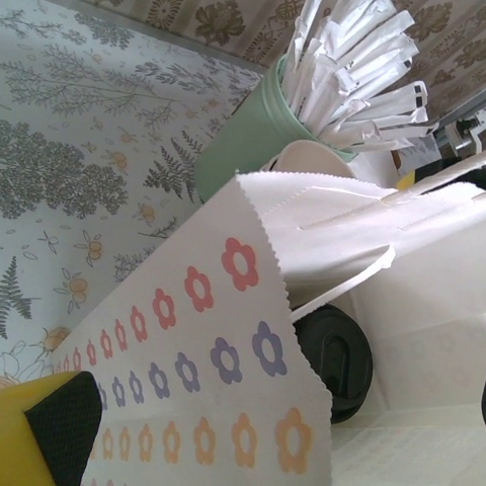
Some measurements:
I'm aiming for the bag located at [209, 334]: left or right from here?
left
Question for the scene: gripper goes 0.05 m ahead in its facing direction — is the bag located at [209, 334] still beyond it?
No.
